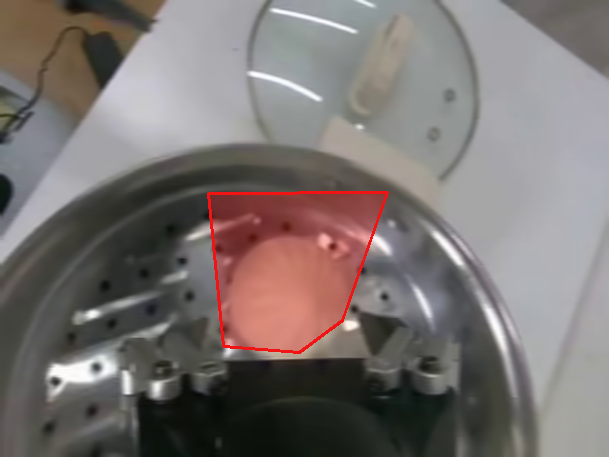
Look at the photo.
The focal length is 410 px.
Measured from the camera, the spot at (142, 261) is 25 cm away.
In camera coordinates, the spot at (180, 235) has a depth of 26 cm.
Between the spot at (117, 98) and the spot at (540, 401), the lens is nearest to the spot at (117, 98).
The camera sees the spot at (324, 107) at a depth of 46 cm.
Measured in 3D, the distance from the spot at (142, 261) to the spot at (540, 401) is 48 cm.
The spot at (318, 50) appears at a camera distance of 47 cm.
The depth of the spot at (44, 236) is 19 cm.
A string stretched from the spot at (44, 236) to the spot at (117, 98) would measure 26 cm.
